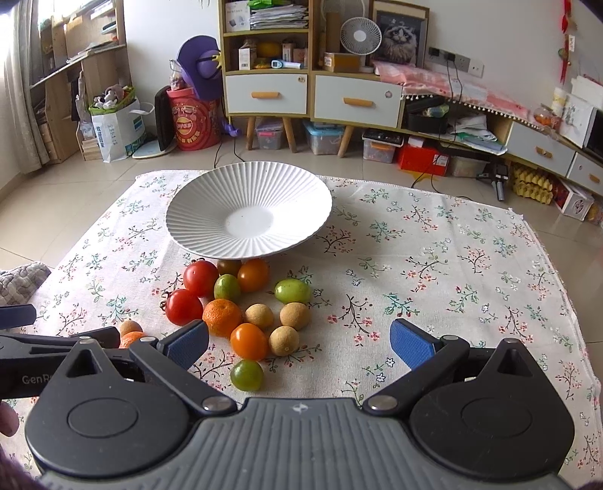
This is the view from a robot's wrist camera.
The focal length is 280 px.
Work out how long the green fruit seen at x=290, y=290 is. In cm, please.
3.4 cm
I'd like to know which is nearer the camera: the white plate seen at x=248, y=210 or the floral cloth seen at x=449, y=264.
the floral cloth
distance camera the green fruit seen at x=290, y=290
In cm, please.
25.8 cm
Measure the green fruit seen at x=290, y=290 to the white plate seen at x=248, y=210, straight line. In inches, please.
6.2 in
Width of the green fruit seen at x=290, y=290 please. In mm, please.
22 mm
